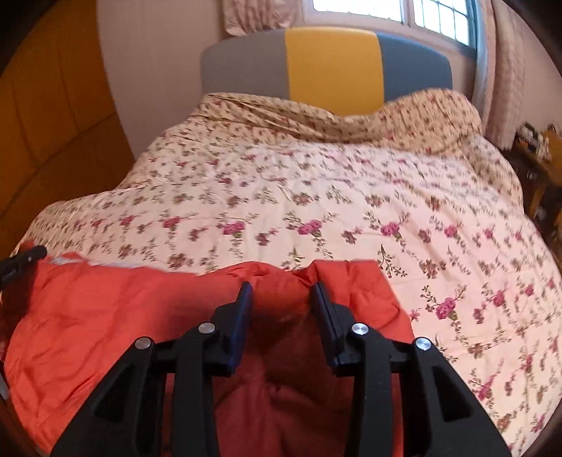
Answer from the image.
Which is the more distant of the spot at x=381, y=208 and the spot at x=267, y=347? Tell me briefly.
The spot at x=381, y=208, it's more distant.
40 cm: is the spot at x=156, y=80 farther than that from the camera? True or false?
True.
Give an estimate of the distance between the spot at x=423, y=151 and the spot at x=156, y=80. Tell me briefly.
Estimated: 154.4 cm.
I'd like the distance from the camera to the spot at x=439, y=294. Tell me briefly.
Close to 17.5 cm.
